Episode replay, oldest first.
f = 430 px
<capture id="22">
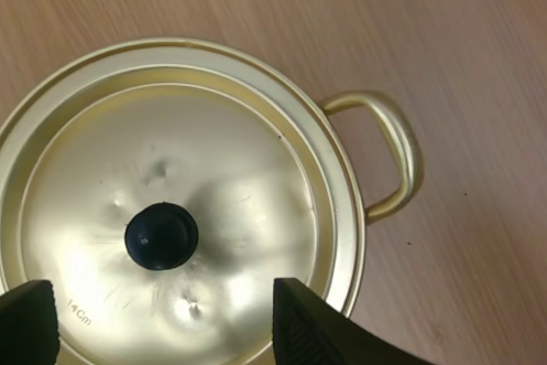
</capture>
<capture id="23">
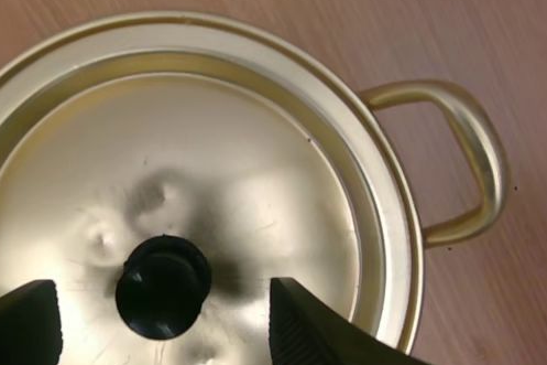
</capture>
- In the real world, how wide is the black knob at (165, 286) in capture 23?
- 2.4cm
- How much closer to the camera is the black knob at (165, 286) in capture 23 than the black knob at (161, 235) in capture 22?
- 4.1cm
